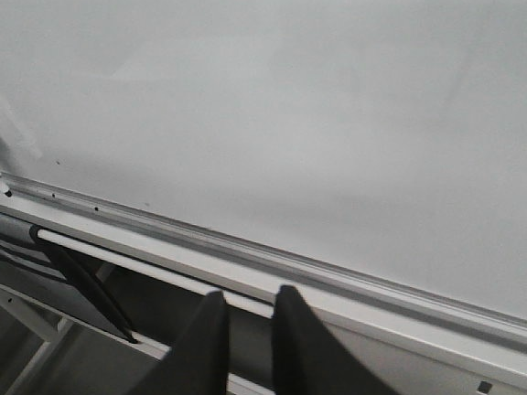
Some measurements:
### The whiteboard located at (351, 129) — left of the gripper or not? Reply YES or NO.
NO

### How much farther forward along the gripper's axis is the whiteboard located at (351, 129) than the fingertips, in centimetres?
8.7 cm

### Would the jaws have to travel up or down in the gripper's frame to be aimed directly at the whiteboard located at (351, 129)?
up

